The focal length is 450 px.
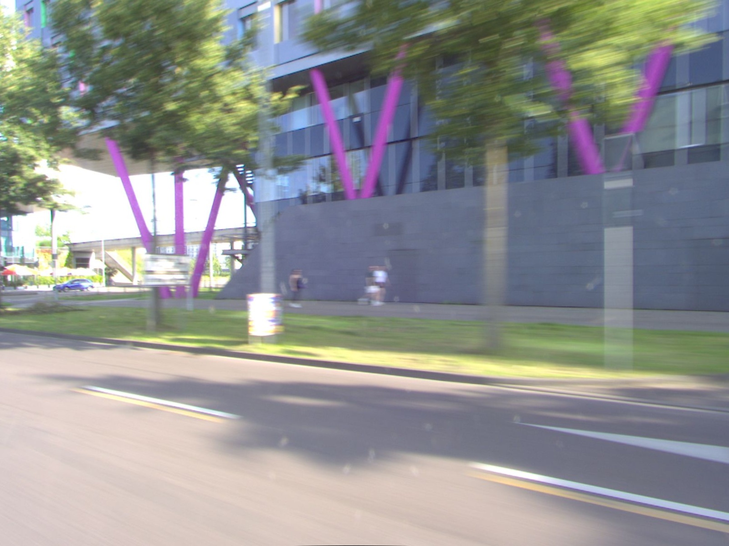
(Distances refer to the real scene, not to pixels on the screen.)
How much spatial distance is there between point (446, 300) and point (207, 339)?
1180 centimetres

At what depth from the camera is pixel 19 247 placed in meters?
61.5

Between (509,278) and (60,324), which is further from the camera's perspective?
(509,278)

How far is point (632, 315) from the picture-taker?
14.8 metres

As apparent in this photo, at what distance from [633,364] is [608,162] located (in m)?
3.25

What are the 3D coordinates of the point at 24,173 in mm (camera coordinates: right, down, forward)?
(-13749, -3859, 17703)

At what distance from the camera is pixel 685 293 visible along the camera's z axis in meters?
15.9

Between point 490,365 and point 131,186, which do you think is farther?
point 131,186

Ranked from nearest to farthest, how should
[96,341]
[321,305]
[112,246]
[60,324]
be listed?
[96,341] → [60,324] → [321,305] → [112,246]

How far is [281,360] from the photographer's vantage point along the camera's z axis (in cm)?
856

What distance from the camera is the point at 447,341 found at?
10.6m

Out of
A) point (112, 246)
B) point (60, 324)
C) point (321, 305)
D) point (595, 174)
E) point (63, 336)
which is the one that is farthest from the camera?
point (112, 246)

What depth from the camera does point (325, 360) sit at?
8.24 metres

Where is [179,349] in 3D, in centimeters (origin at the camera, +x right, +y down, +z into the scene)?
(-422, 168, 1003)

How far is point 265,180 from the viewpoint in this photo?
10092 millimetres

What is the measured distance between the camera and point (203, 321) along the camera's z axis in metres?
15.4

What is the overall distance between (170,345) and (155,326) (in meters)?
3.39

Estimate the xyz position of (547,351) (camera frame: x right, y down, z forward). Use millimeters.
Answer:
(3694, 1521, 9124)

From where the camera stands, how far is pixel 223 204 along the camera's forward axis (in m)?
32.1

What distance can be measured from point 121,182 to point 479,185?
25.0 meters

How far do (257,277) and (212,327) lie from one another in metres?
11.9

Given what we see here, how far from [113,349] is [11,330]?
6460mm

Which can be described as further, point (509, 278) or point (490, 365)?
point (509, 278)
